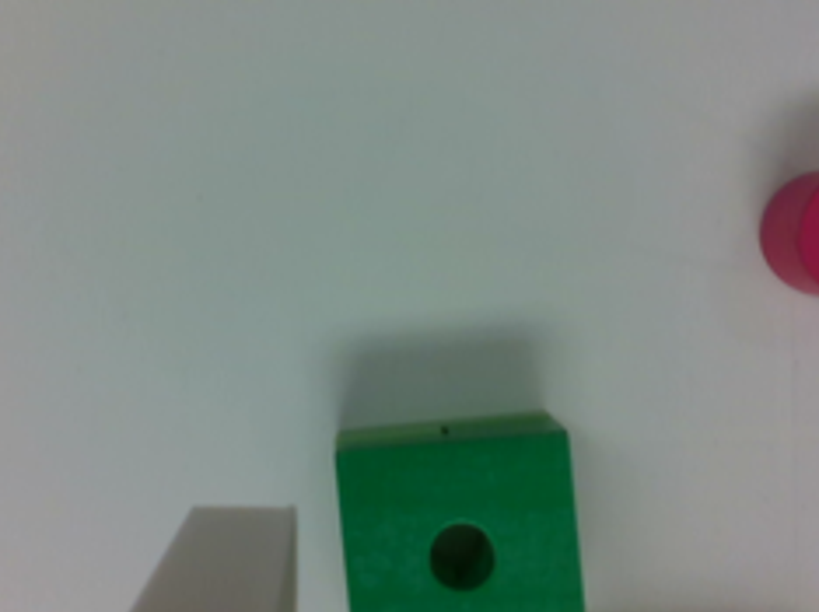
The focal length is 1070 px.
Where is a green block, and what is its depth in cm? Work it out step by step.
Location: (460, 536)
Edges: (349, 559), (575, 537)
Size in pixels = √((575 − 349)² + (559 − 537)²) = 227 px
True size ≈ 5.8 cm
Depth = focal length × true size ÷ size in pixels = 1070 × 5.8 ÷ 227 = 27.3 cm
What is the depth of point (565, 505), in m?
0.27
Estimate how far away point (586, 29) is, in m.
0.29
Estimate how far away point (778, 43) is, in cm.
29.4
